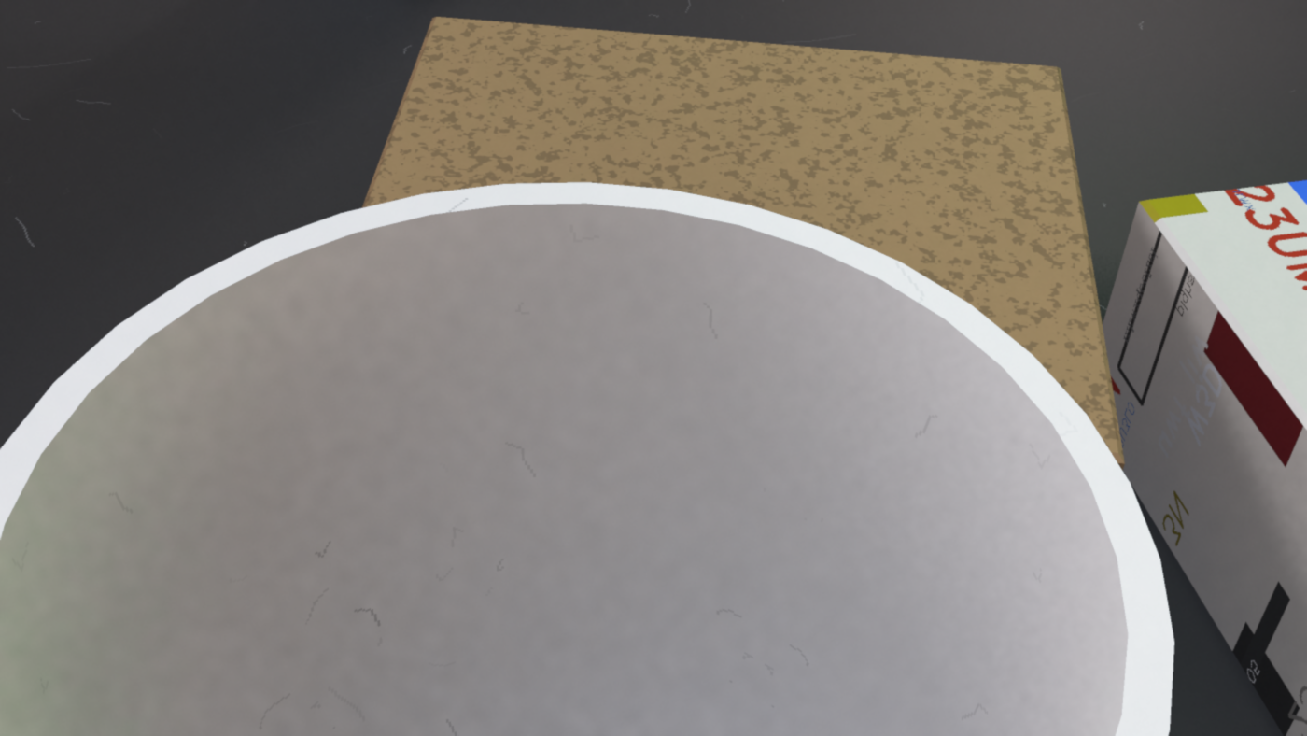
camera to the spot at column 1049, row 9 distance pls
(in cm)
34.9 centimeters, roughly.
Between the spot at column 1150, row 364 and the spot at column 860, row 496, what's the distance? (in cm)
Around 10.5 centimeters, point to point.
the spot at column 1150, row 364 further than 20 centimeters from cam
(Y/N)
Y
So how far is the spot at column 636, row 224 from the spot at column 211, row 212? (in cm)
Looks like 16.6 centimeters.
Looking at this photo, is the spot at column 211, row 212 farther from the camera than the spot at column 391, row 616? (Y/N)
Y
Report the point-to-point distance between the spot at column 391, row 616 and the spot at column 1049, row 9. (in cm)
They're about 24.1 centimeters apart.
